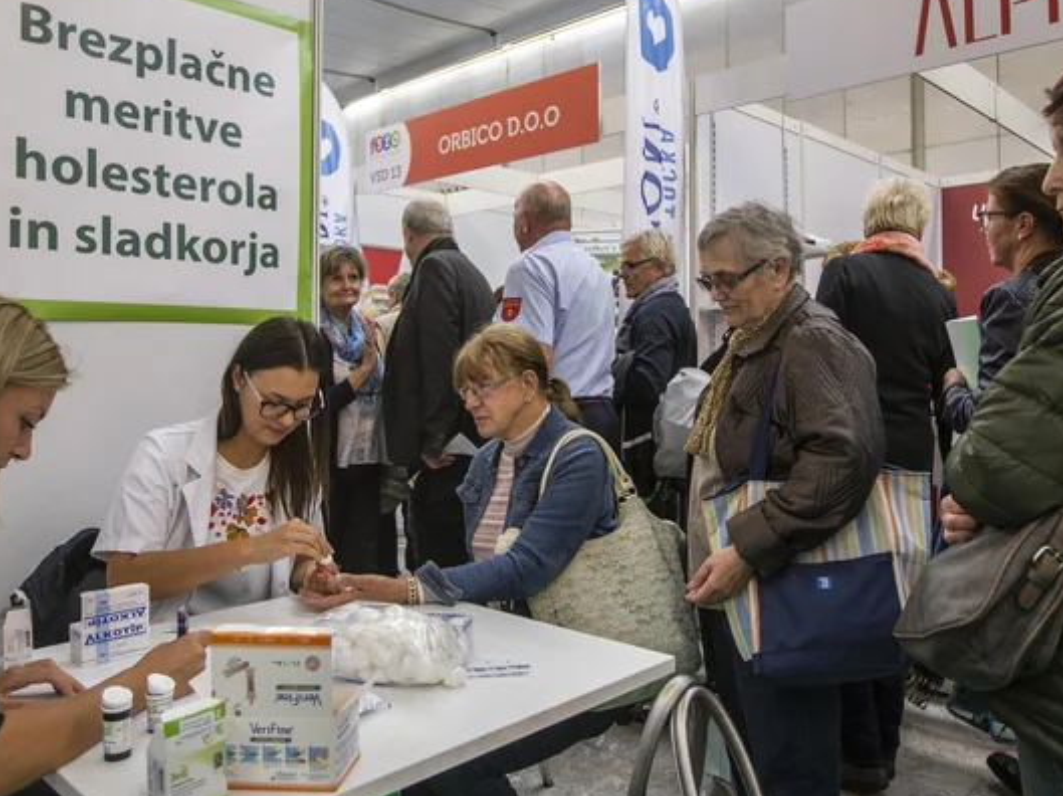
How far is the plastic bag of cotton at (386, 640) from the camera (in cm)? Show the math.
Edge pixels: (320, 623), (470, 629)
True size ≈ 22.7 cm
Size in pixels = √((470 − 320)² + (629 − 623)²) = 150 px
Focal length ≈ 930 px
Distance from the camera = focal length × true size / size in pixels = 930 × 22.7 / 150 = 140.7 cm
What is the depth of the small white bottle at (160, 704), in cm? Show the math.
Edge pixels: (156, 673), (154, 732)
True size ≈ 7.0 cm
Size in pixels = √((156 − 154)² + (732 − 673)²) = 59 px
Distance from the camera = focal length × true size / size in pixels = 930 × 7.0 / 59 = 110.3 cm
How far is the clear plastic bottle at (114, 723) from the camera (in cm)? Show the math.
Edge pixels: (116, 685), (116, 761)
True size ≈ 9.4 cm
Size in pixels = 761 − 685 = 76 px
Distance from the camera = focal length × true size / size in pixels = 930 × 9.4 / 76 = 115.0 cm
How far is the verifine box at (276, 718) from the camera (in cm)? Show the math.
Edge pixels: (285, 626), (285, 790)
True size ≈ 18.8 cm
Size in pixels = 790 − 626 = 164 px
Distance from the camera = focal length × true size / size in pixels = 930 × 18.8 / 164 = 106.6 cm
